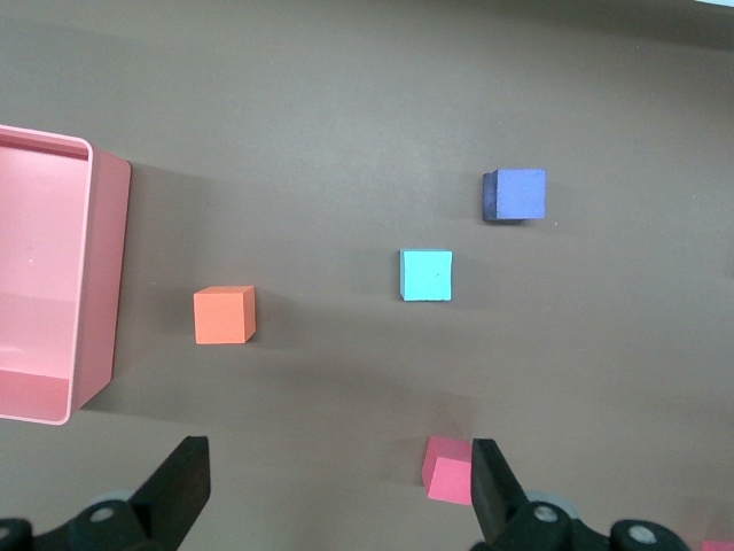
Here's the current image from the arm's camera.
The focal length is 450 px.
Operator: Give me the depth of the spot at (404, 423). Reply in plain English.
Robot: 62.3 cm.
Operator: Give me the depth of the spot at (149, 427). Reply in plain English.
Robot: 61.4 cm.
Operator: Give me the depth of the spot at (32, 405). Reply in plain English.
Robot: 52.2 cm.
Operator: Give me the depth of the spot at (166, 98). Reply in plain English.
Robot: 56.0 cm.
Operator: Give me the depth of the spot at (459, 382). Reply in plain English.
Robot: 61.8 cm.
